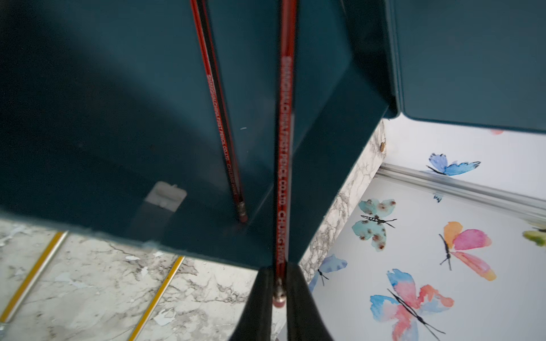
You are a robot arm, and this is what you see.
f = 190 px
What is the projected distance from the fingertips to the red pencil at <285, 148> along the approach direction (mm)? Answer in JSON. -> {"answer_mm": 8}
